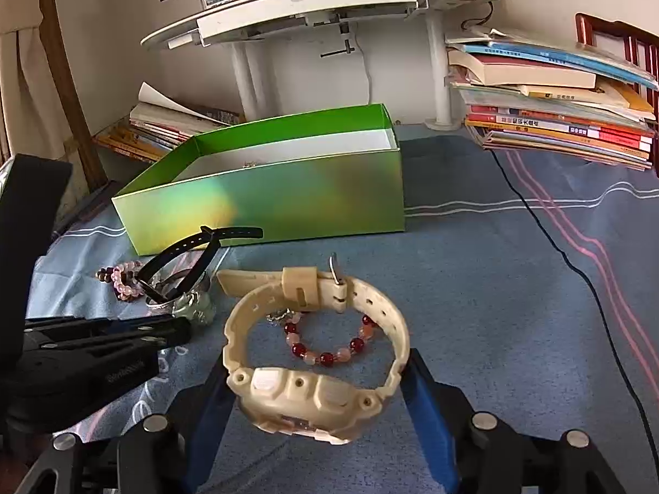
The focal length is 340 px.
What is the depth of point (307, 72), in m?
0.568
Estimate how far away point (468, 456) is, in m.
0.066
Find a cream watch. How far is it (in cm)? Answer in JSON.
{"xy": [306, 403], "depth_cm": 8.8}
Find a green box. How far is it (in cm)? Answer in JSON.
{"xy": [319, 173], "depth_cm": 25.2}
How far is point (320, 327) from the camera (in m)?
0.210
